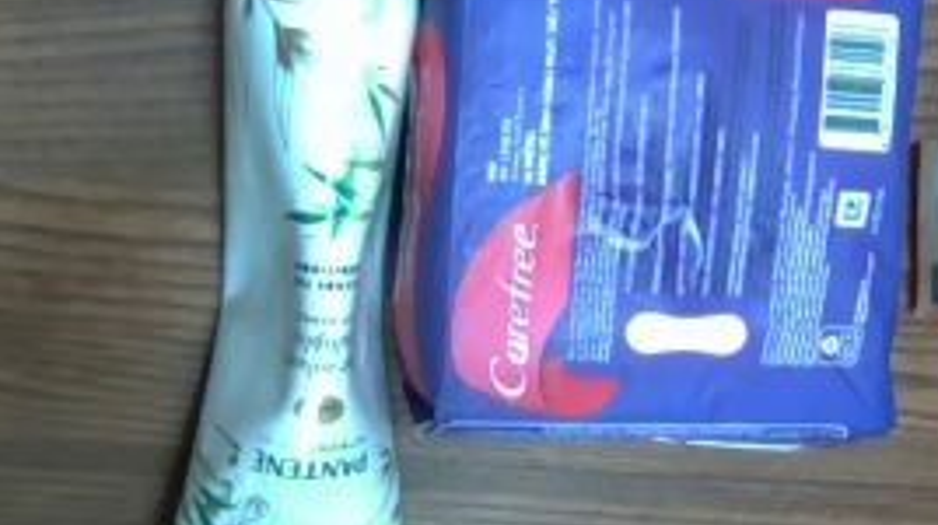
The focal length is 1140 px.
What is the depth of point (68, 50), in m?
0.305
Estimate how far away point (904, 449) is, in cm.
34.4
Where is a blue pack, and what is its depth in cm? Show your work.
Pixel: (652, 194)
Edges: (410, 168), (909, 206)
Apparent span = sqrt((909 - 410)^2 + (206 - 168)^2) = 500 px
Physical span ≈ 12.2 cm
Distance from the camera = focal length * physical span / apparent span = 1140 * 12.2 / 500 = 27.8 cm
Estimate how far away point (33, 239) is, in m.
0.311
